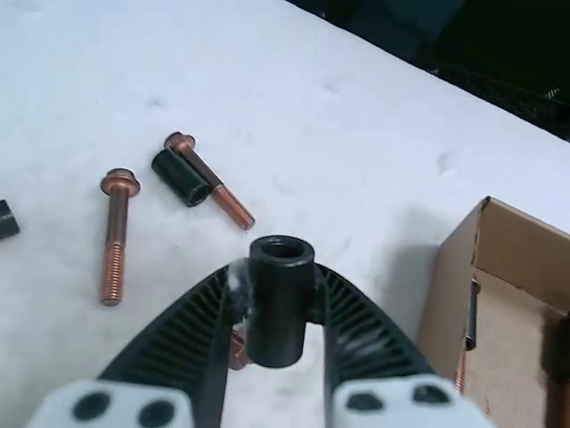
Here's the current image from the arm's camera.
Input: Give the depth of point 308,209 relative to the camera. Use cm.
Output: 26.1
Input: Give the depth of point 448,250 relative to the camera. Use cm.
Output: 24.7
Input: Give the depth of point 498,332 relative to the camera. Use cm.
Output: 23.5
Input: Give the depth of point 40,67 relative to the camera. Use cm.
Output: 28.8
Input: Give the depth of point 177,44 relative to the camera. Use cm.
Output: 34.9
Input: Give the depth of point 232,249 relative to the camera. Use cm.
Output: 22.8
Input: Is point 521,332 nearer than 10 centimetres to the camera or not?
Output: No.
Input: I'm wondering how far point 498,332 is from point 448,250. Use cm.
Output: 5.4
